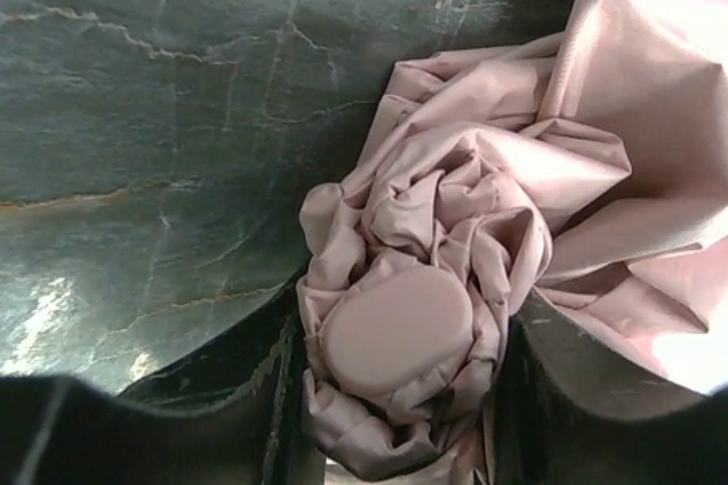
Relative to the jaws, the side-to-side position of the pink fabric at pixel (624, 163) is 4.8 centimeters right.
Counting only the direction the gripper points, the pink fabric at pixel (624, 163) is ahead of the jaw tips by 1.2 centimeters.
